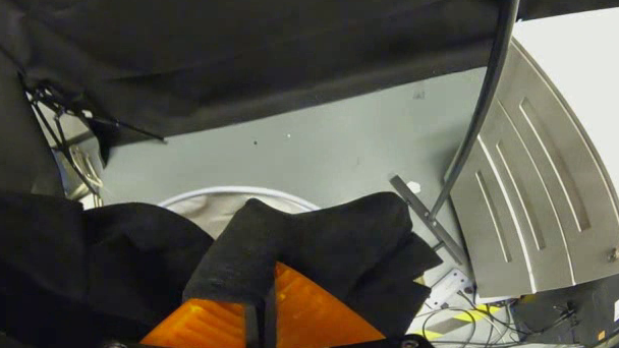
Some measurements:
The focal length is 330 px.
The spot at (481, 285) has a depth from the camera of 70.5 centimeters.
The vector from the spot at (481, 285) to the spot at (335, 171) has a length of 55.3 centimeters.
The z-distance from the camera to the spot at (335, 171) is 91.7 centimeters.
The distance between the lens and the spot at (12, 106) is 63.4 centimeters.
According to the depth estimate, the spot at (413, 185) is 86.2 centimeters from the camera.
